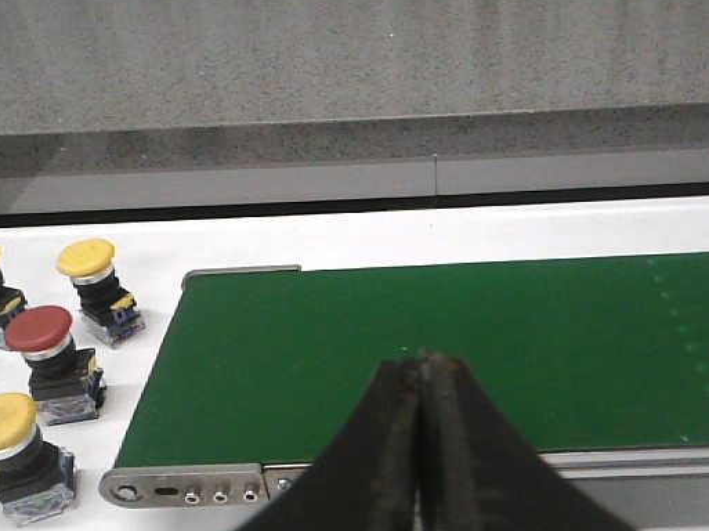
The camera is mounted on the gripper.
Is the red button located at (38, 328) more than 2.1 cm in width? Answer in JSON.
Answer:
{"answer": true}
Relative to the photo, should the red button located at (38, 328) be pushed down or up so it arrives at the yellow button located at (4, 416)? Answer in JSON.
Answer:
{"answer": "down"}
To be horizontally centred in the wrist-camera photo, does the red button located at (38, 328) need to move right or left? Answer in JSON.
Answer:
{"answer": "right"}
